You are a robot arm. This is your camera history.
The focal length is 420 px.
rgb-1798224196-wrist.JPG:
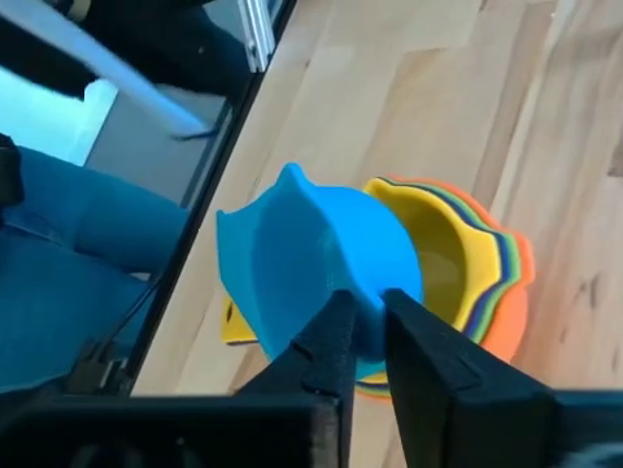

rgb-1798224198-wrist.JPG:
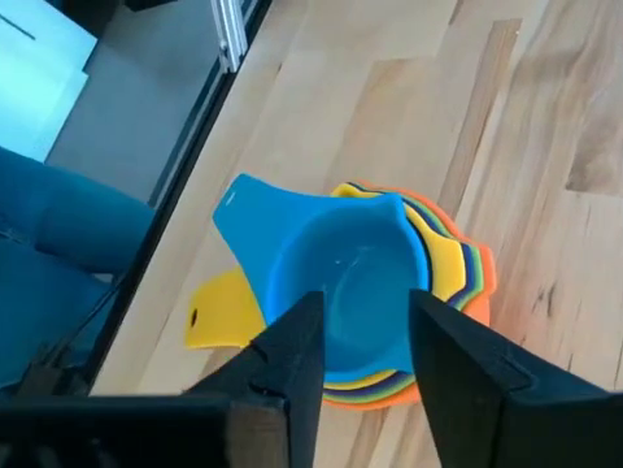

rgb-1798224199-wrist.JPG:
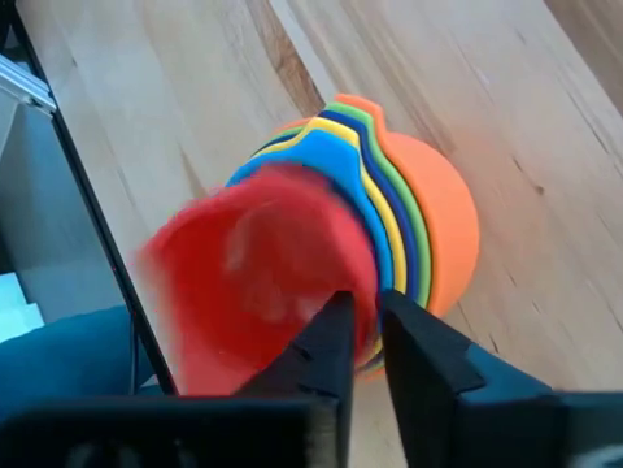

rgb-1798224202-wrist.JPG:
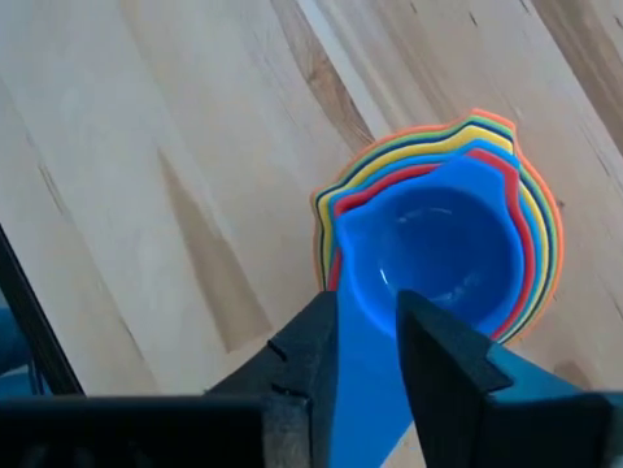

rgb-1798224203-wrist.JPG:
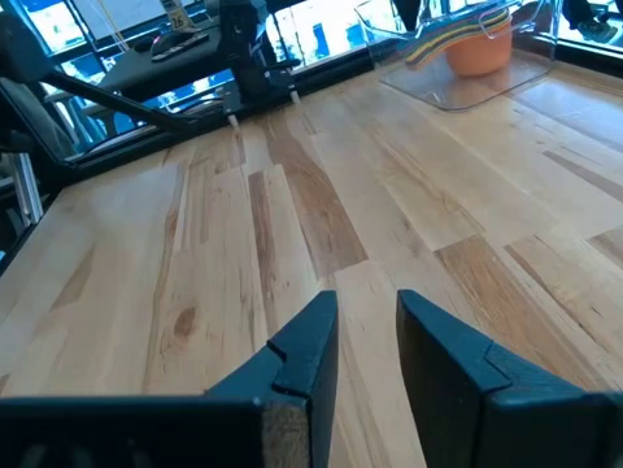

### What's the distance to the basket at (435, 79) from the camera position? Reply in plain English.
About 514mm.

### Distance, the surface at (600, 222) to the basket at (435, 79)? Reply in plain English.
roughly 304mm

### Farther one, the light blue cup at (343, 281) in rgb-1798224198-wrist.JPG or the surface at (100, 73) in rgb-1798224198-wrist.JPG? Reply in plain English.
The farther one is the surface at (100, 73) in rgb-1798224198-wrist.JPG.

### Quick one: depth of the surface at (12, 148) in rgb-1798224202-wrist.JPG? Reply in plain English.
Its depth is about 267mm.

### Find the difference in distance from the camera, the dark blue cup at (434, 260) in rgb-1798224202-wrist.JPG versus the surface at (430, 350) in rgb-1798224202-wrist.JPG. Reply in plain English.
That's about 58mm.

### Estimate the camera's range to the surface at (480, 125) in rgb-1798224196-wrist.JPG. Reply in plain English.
217mm.

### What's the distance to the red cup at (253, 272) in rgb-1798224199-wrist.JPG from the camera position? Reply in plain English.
Looks like 127mm.

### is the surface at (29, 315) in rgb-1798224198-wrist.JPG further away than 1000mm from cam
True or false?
false

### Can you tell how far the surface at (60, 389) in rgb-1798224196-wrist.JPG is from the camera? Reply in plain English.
About 307mm.

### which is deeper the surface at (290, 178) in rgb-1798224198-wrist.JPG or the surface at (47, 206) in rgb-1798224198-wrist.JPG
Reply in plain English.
The surface at (47, 206) in rgb-1798224198-wrist.JPG is deeper.

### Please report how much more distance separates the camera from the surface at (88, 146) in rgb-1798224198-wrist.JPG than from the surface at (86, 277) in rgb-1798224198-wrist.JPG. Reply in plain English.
The surface at (88, 146) in rgb-1798224198-wrist.JPG is 1974mm farther back.

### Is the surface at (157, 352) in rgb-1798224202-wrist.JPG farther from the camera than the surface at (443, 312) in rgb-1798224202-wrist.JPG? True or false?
true

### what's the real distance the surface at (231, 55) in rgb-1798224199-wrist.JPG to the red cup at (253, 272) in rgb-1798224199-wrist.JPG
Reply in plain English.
Straight line: 145mm.

